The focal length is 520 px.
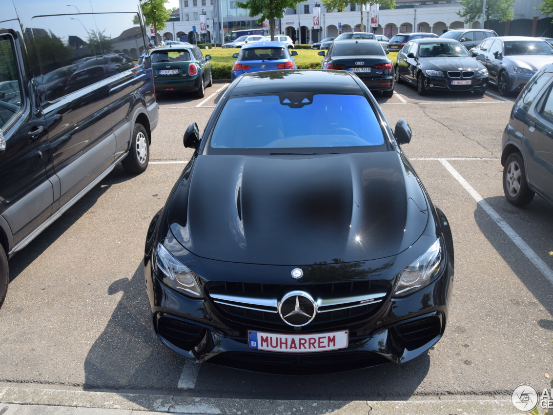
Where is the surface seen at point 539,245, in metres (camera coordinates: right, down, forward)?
(2.47, 0.36, 4.95)

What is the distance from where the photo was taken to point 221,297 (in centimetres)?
284

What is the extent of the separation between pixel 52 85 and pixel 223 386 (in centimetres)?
330

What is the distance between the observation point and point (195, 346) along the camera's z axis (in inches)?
116

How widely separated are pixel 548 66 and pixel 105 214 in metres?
5.07

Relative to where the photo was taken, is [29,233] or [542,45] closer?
[29,233]

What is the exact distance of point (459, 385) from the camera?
3057mm

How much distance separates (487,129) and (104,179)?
6974 millimetres

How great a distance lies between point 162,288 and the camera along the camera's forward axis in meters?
3.00

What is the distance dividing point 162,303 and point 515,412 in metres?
1.99

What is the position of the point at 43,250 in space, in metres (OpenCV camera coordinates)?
(-2.24, 0.41, 5.02)

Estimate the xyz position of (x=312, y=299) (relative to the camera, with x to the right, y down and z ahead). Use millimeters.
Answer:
(190, 482, 2763)

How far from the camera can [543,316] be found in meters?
3.75

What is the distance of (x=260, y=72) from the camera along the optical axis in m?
5.58

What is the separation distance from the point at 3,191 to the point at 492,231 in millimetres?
4447

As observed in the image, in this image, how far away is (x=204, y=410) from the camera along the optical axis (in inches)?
111

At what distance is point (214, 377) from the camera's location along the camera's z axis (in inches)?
126

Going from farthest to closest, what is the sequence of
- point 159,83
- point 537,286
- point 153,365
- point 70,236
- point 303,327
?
point 159,83
point 70,236
point 537,286
point 153,365
point 303,327

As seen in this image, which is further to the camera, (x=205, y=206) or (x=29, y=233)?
(x=29, y=233)

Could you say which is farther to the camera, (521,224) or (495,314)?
(521,224)

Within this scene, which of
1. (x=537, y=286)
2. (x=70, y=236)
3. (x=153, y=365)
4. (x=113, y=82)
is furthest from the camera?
(x=113, y=82)

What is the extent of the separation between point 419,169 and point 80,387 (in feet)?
18.2

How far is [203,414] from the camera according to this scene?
2786 mm
